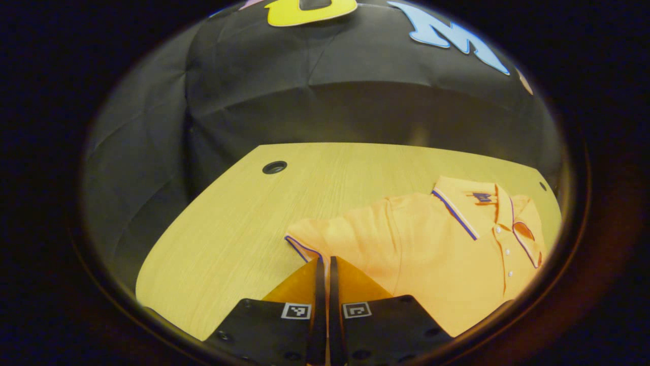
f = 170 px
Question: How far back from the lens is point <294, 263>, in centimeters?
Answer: 14.6 cm

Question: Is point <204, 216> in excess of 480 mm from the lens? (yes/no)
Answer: no

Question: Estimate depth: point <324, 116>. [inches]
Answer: 15.6 in

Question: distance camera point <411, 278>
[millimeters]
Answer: 116 mm

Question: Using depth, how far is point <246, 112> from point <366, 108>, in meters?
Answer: 0.380 m

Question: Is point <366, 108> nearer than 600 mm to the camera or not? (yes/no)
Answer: yes

